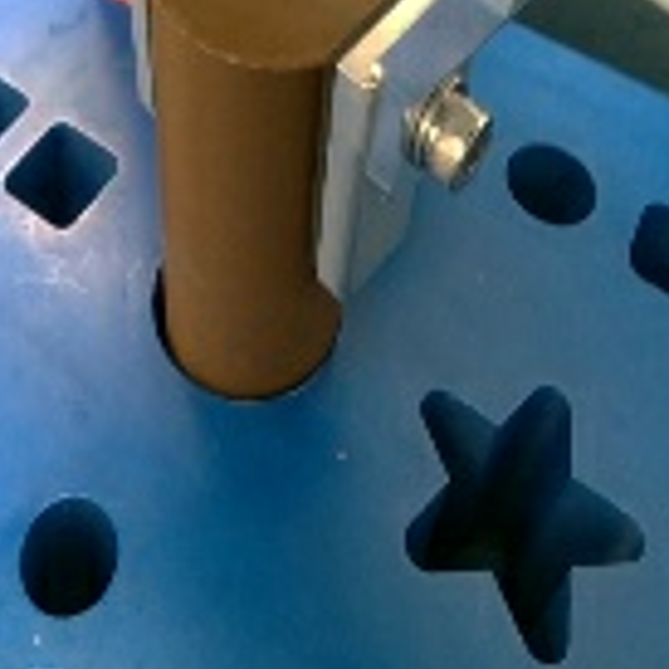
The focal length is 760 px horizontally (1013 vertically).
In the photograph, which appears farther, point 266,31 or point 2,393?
point 2,393

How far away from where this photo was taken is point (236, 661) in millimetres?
137

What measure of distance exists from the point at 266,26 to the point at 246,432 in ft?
0.21

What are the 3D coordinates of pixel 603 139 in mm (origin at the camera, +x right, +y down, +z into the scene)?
(68, -38, 204)

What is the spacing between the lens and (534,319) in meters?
0.18

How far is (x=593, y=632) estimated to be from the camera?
14.5 cm

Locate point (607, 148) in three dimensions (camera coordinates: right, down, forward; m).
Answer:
(0.068, -0.035, 0.203)

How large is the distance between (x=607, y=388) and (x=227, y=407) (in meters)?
0.08

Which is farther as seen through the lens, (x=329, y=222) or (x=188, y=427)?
(x=188, y=427)

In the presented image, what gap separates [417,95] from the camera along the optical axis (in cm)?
11.1

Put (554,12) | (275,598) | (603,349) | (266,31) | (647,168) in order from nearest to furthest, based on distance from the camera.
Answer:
(266,31)
(275,598)
(603,349)
(647,168)
(554,12)

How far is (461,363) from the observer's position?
169 mm

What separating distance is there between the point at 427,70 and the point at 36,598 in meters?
0.11

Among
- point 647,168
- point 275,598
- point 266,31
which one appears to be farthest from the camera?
point 647,168

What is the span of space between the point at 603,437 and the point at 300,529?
0.06m

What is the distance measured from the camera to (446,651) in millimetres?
142

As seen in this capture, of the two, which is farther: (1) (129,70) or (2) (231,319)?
(1) (129,70)

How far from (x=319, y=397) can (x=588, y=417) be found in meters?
0.06

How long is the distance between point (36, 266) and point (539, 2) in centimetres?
18.2

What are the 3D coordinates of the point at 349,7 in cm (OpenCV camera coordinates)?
(0.2, -3.9, 12.0)

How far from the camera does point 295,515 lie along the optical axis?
0.15 meters

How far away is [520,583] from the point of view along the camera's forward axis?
181mm

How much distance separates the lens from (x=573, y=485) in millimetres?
159
